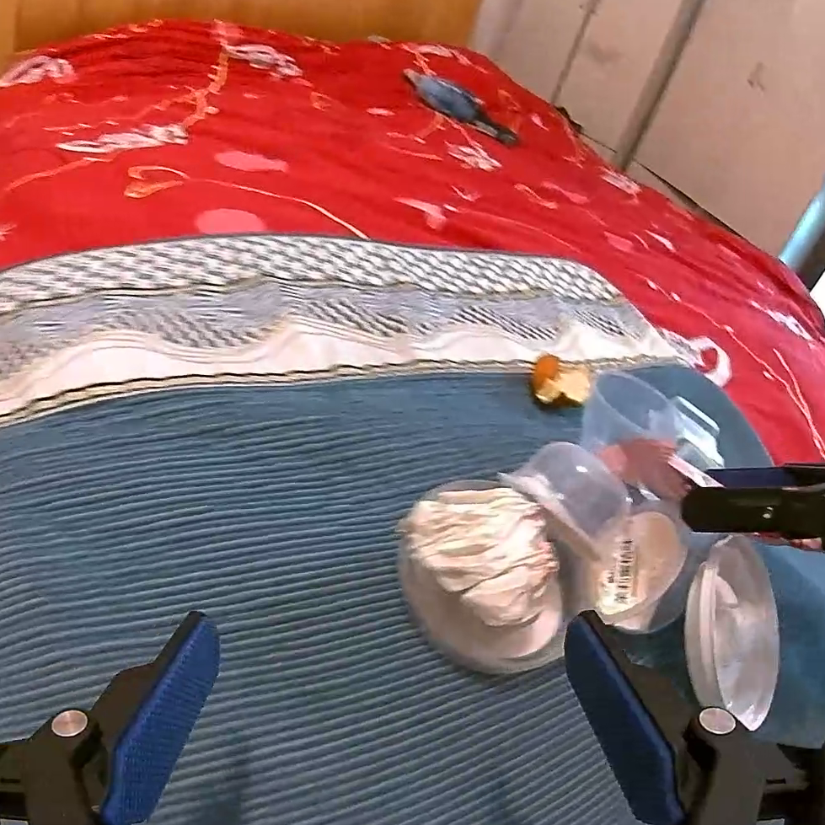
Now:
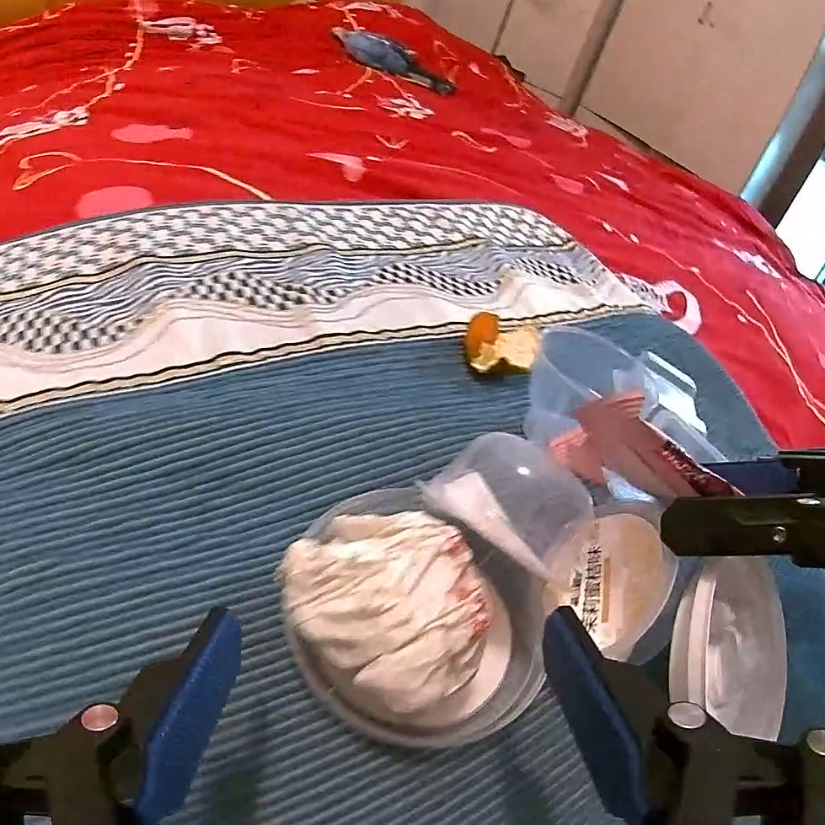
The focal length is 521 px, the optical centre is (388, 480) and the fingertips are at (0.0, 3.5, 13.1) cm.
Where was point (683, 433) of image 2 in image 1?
[702, 462]
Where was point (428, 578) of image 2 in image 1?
[517, 531]
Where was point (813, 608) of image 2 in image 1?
[808, 619]
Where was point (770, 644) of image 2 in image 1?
[765, 629]
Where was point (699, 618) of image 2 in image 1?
[707, 600]
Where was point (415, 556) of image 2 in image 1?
[510, 515]
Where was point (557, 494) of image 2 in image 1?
[606, 492]
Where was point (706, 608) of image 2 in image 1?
[711, 591]
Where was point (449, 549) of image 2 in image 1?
[531, 514]
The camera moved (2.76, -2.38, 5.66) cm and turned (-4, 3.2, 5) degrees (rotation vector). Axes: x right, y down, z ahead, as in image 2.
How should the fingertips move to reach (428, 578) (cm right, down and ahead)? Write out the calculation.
In image 1: (517, 531)
Lens distortion: small
With the camera's turn undone = (517, 531) rotated by (4, -3.2, -5) degrees = (488, 484)
Shift in y = 484 − 578 = -94 px
Pixels from centre = 484 − 480 = 4 px
Depth = (focal length × move down − pixels from centre × move ahead) / shift = (521 × (-2.38) − 4 × 5.66) / (-94) = (-1239.98 − 22.64) / (-94) = -1262.62 / (-94) = 13.4 cm
Right of the camera = (x − centre x) × depth / focal length = (428 − 388) × 13.4 / 521 = 1.0 cm
Down from the camera = (y − centre y) × depth / focal length = (578 − 480) × 13.4 / 521 = 2.5 cm
Offset = (right, down, depth) − fingertips = (1.0, 2.5, 13.4) − (0.0, 3.5, 13.1) = (1.0, -1.0, 0.3) cm
Would the fingertips close on that exact spot? maybe
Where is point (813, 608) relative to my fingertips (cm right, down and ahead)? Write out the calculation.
In image 1: (808, 619)
Lens distortion: too large to triangulate
Depth by eye ≈ 21.4 cm
Right of the camera ≈ 24.0 cm
Down from the camera ≈ 7.2 cm
Offset = (right, down, depth) − fingertips = (24.0, 7.2, 21.4) − (0.0, 3.5, 13.1) = (24.0, 3.7, 8.3) cm
Would the fingertips close on that exact spot? no
